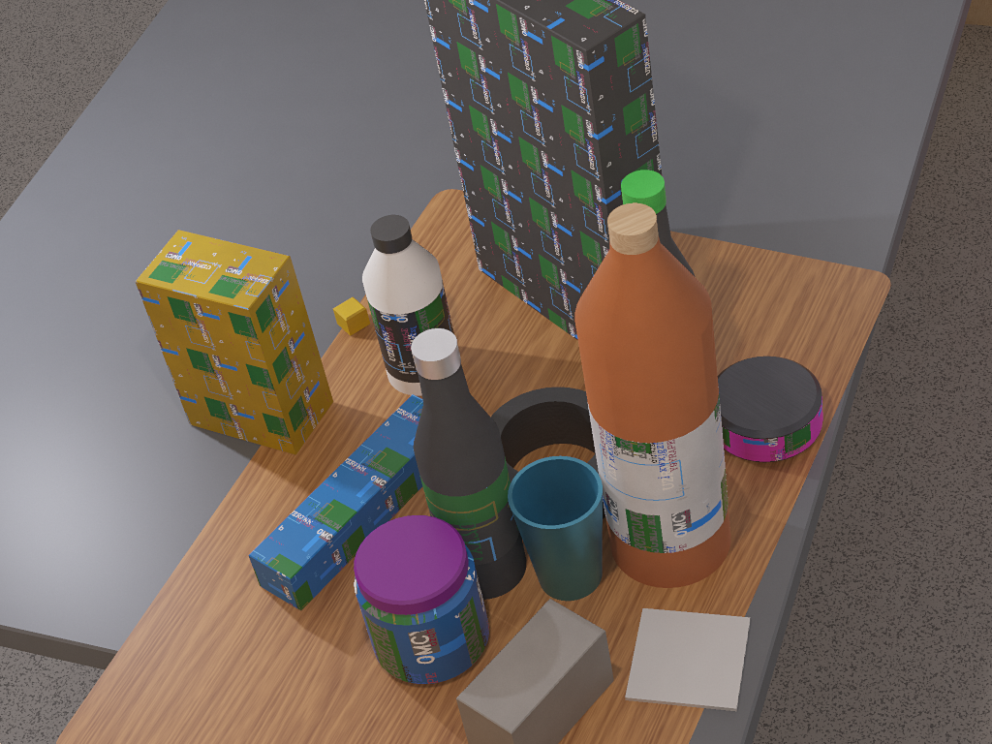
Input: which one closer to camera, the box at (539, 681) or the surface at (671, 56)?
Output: The box at (539, 681)
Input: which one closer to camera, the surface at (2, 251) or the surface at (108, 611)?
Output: The surface at (108, 611)
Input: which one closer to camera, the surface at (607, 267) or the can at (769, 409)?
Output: The surface at (607, 267)
